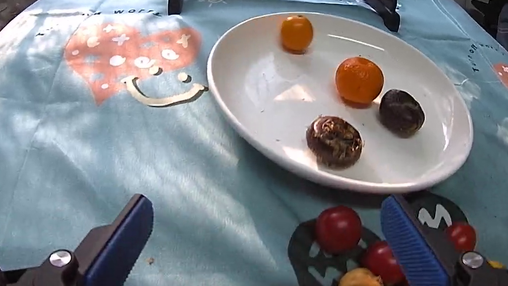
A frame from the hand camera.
### Sweeping a ruler's edge top-to-bottom across the picture, which object does it meet first, the rough brown fruit at pixel (333,141) or the small orange at pixel (296,34)?
the small orange

### Reading the picture as a north-up map, is the smooth dark fruit at pixel (401,113) further south than the small orange at pixel (296,34)?
yes

